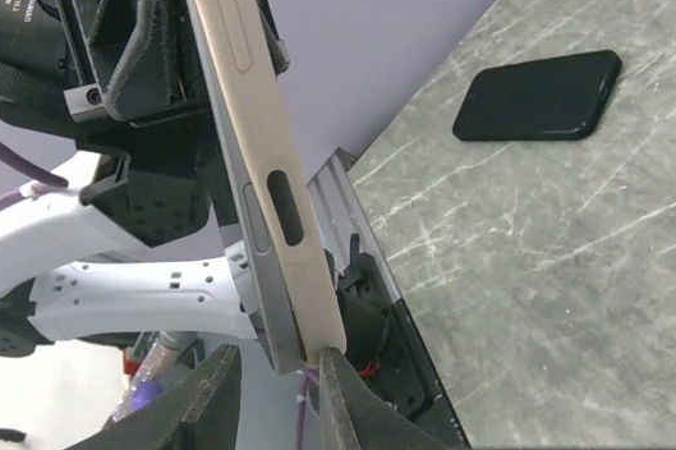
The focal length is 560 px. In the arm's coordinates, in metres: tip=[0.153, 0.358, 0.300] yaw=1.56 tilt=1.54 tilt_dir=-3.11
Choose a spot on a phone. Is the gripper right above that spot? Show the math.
Phone: at (534, 101)
Spot straight below the gripper: (284, 357)
Gap right in the picture ≈ 0.008 m
Gap up in the picture ≈ 0.345 m
Picture right, in the arm's axes = (cos(yaw), sin(yaw)) = (cos(1.56), sin(1.56)) = (0.011, 1.000)
Picture up, in the arm's axes = (-sin(yaw), cos(yaw)) = (-1.000, 0.011)
Move = gap right · picture right + gap up · picture up = 0.008 · (0.011, 1.000) + 0.345 · (-1.000, 0.011) = (-0.345, 0.012) m
Goal = tip + move = (0.153, 0.358) + (-0.345, 0.012) = (-0.192, 0.370) m
Length of the move = √((-0.345)² + 0.012²) = 0.345 m
Lined up (within 0.02 m)? 0.345 ≥ 0.02, so no
